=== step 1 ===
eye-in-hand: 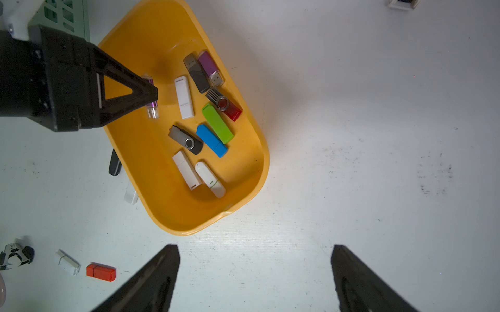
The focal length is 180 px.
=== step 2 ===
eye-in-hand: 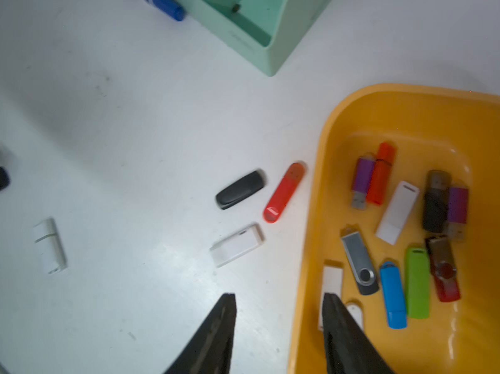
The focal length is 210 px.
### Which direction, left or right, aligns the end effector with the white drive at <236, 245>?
Left.

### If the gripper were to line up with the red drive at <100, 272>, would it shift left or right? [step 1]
Left.

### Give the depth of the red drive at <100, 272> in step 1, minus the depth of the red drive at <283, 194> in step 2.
9.0 cm.

